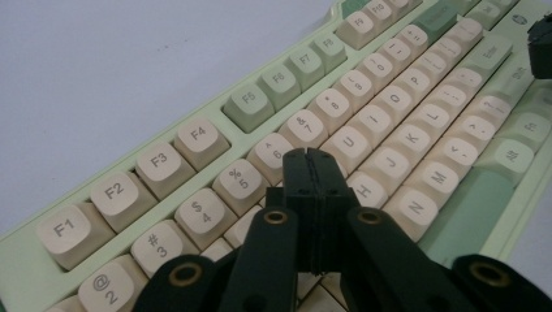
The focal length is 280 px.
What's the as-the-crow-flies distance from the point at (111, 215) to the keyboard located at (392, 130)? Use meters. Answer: 0.13 meters
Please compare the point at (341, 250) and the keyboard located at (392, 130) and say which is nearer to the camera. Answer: the point at (341, 250)
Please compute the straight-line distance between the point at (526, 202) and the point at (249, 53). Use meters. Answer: 0.18 meters
